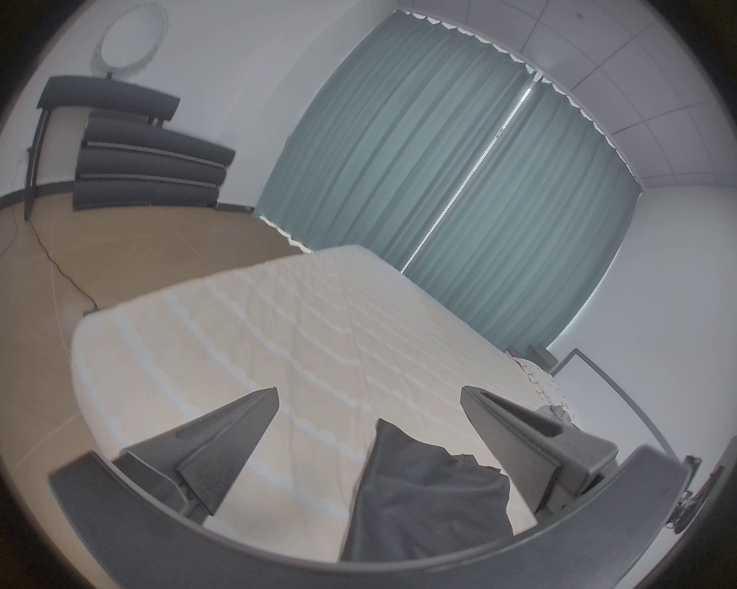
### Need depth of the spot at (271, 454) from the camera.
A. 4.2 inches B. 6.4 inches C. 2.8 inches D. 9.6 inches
B. 6.4 inches

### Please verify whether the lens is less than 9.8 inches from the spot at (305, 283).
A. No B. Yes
A. No

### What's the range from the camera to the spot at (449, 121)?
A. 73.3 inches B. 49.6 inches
B. 49.6 inches

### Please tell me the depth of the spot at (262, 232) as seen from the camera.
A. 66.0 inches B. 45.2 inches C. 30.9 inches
A. 66.0 inches

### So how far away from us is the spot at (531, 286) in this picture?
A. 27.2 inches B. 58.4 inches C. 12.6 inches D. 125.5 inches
B. 58.4 inches

